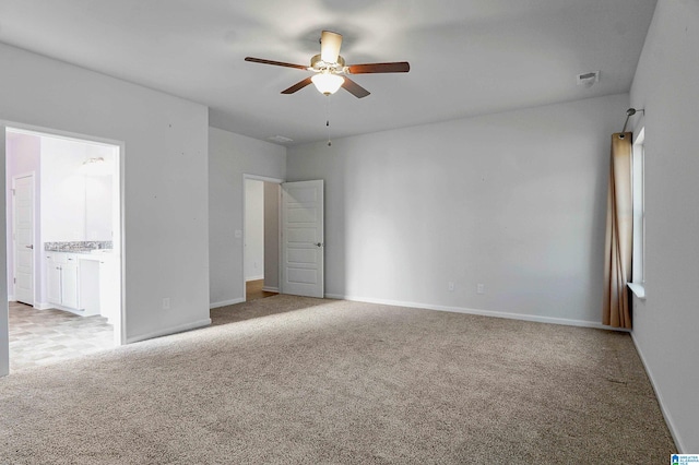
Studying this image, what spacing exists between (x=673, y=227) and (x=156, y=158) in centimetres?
467

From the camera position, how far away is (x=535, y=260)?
205 inches

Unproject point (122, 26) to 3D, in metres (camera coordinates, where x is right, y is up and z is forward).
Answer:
(-1.75, 1.59, 3.06)

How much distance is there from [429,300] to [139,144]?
435 centimetres

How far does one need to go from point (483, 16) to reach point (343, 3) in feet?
3.45

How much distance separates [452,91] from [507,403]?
131 inches

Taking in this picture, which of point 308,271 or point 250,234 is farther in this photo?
point 250,234

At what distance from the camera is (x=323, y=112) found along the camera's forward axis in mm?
5387

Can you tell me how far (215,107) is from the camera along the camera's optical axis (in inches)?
200

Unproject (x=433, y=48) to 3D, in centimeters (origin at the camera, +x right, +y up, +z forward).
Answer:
(72, 159, 345)

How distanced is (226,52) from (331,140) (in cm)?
354

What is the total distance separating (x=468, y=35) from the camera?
10.6ft

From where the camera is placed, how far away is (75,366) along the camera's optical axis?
3.54 meters

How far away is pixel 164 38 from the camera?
326cm

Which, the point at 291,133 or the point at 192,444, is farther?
the point at 291,133

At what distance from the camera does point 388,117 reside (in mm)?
5629

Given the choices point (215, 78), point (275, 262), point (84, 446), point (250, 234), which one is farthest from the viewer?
point (250, 234)

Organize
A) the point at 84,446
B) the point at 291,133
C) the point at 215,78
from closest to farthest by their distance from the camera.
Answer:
the point at 84,446 → the point at 215,78 → the point at 291,133

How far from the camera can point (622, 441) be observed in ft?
7.50

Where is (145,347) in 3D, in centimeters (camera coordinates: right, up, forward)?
(-208, -118, 406)

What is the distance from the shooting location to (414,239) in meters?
6.15

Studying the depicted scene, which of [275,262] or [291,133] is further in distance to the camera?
[275,262]

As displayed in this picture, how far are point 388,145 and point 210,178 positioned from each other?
2.84 metres
